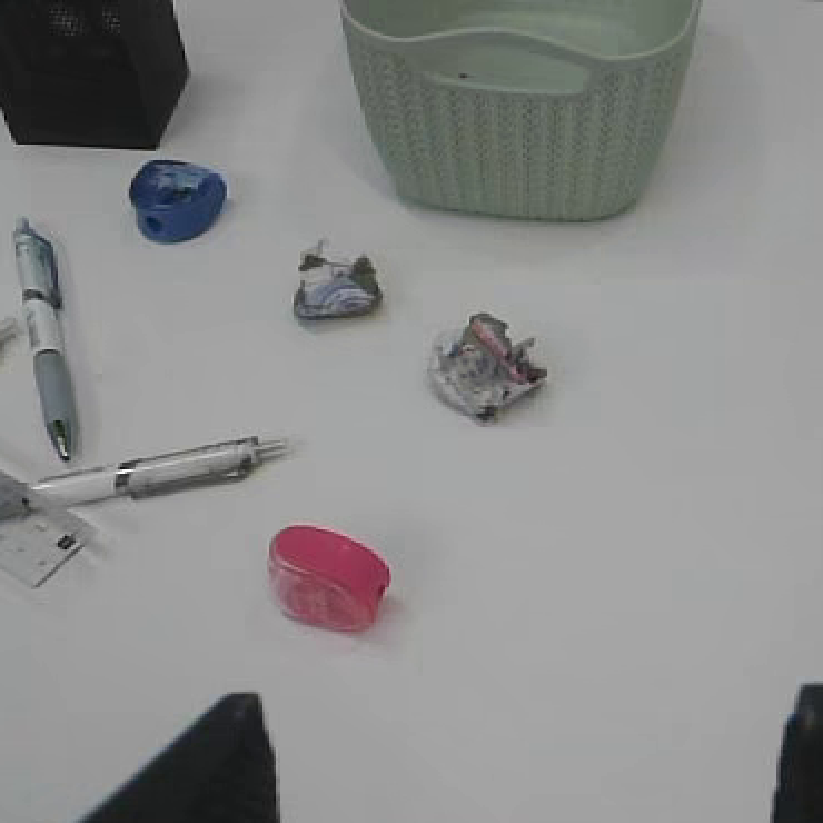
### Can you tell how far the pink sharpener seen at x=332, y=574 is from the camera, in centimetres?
Roughly 35.5 cm.

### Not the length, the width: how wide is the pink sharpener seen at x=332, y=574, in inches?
About 1.6 in across.

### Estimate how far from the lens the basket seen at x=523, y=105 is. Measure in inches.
18.8 in, roughly.

